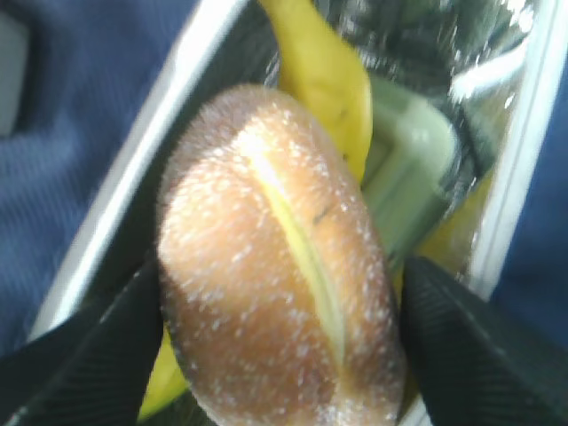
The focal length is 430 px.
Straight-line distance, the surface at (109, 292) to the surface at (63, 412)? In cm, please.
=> 3.2 cm.
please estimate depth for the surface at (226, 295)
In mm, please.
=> 102 mm.
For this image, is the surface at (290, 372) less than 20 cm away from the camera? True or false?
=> True.
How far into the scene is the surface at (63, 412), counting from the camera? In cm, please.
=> 6.7 cm.
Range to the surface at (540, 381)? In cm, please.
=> 6.5 cm.
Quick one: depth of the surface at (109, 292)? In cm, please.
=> 9.7 cm.
